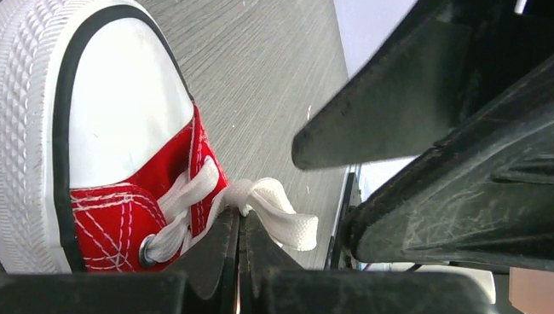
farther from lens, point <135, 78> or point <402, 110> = point <402, 110>
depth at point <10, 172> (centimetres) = 7.8
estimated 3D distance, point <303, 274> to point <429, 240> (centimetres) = 6.4
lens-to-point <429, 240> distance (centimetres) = 8.8
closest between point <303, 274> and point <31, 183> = point <303, 274>
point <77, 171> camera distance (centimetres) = 8.6
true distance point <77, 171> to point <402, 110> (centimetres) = 10.4
